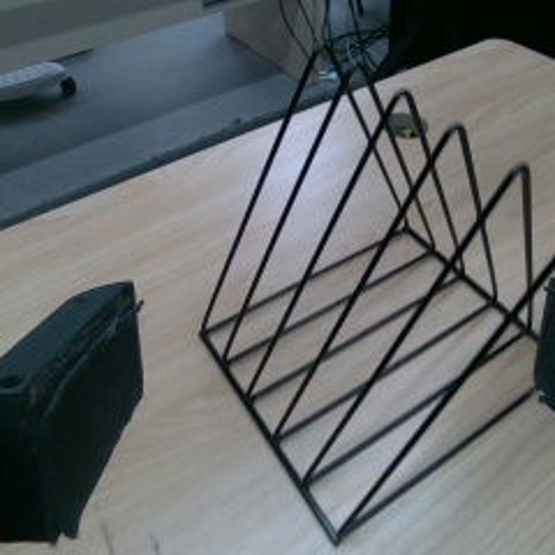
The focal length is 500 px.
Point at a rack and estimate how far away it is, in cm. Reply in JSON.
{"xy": [371, 336], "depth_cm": 34.6}
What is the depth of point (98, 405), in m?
0.08
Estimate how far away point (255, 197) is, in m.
0.32
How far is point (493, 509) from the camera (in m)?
0.27
